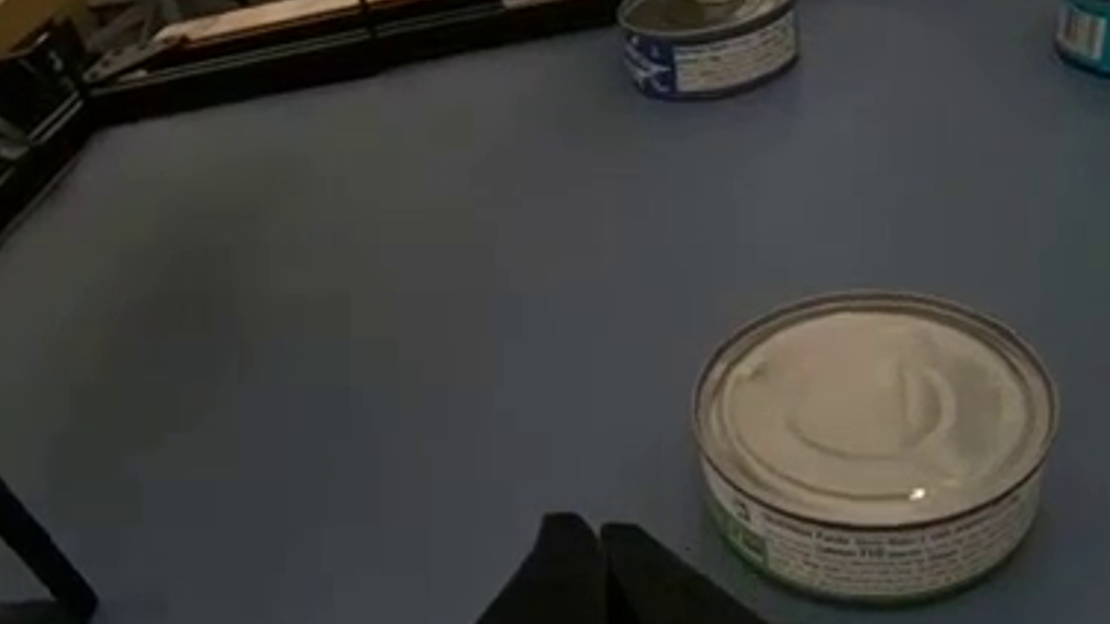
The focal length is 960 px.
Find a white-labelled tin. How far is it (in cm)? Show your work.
Position in the image: (878, 395)
Edge pixels: (699, 447), (1049, 447)
Size in pixels = 1049 - 699 = 350 px
Actual size: about 7.9 cm
Depth = focal length * actual size / size in pixels = 960 * 7.9 / 350 = 21.7 cm
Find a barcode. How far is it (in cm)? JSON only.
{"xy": [1082, 27], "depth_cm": 38.3}
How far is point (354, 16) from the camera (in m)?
0.61
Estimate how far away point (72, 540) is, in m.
0.32
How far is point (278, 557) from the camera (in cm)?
28.8
